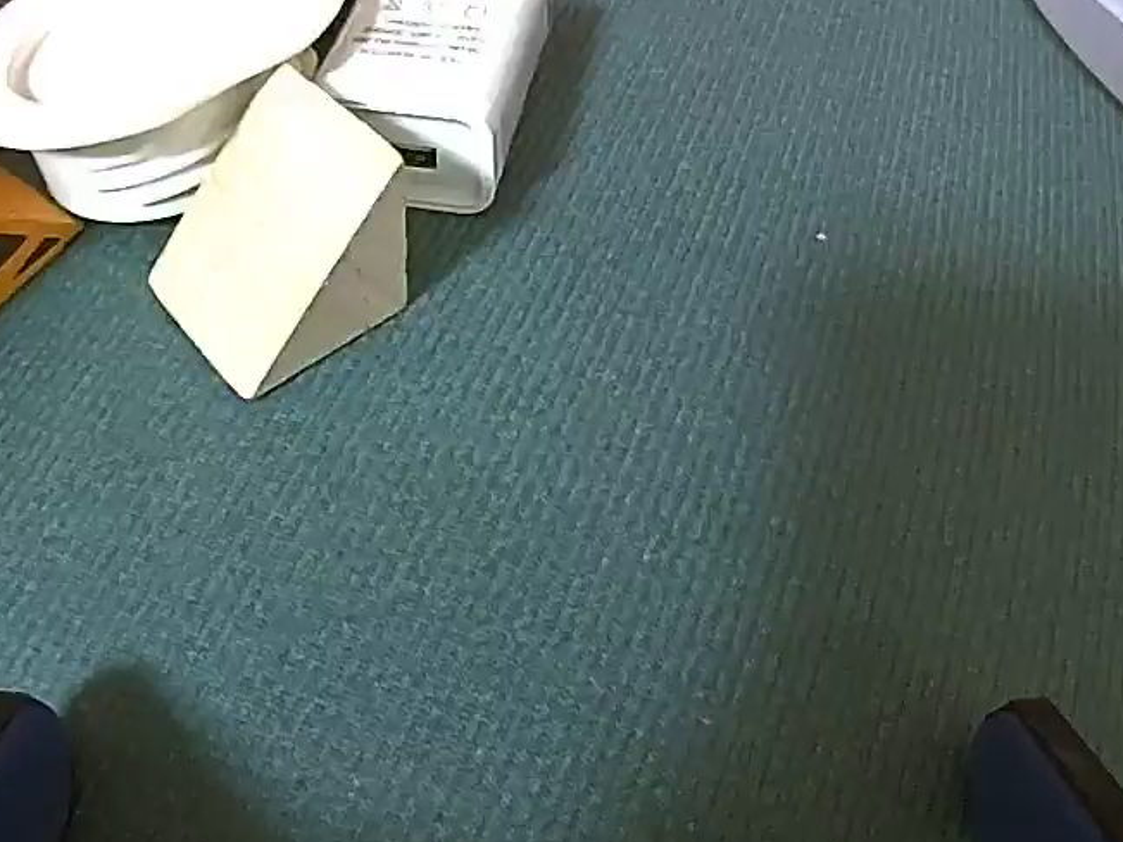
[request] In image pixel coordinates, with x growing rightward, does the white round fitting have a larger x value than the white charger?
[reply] No.
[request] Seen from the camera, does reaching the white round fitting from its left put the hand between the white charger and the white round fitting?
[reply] No.
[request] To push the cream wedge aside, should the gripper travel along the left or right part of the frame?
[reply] Left.
